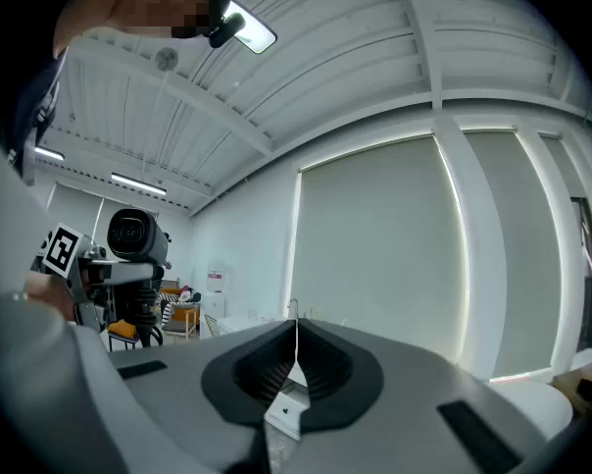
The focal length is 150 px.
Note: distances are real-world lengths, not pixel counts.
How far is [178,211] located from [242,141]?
343.4cm

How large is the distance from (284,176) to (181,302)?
120.49 inches

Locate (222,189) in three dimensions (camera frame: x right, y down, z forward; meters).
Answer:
(-1.433, -0.923, 2.642)

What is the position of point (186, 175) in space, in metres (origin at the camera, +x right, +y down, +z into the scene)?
(-2.166, -1.248, 2.442)

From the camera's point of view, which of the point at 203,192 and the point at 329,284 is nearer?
the point at 329,284

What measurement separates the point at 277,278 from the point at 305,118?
1842 millimetres

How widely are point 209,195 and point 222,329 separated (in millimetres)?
2804

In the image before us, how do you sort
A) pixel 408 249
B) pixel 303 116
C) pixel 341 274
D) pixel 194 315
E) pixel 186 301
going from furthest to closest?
1. pixel 186 301
2. pixel 194 315
3. pixel 303 116
4. pixel 341 274
5. pixel 408 249

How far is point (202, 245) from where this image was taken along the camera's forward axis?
3.031 m

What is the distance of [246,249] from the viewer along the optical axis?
194.7cm

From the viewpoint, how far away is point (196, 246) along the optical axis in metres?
3.294

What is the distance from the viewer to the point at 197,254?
123.47 inches

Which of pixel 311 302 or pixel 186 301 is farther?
pixel 186 301

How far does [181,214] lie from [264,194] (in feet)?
11.550

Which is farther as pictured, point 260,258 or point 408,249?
point 260,258

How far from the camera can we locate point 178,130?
144.7 centimetres

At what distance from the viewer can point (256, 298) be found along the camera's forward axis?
1.633m

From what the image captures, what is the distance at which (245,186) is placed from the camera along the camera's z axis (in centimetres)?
239.7

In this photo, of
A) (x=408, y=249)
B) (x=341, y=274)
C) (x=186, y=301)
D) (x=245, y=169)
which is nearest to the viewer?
(x=408, y=249)

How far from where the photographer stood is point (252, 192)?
7.237ft

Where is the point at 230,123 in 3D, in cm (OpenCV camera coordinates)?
(-71.6, -126.7, 134.0)

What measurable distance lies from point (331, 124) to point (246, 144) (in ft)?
3.948

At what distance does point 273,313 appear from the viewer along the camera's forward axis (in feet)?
4.697
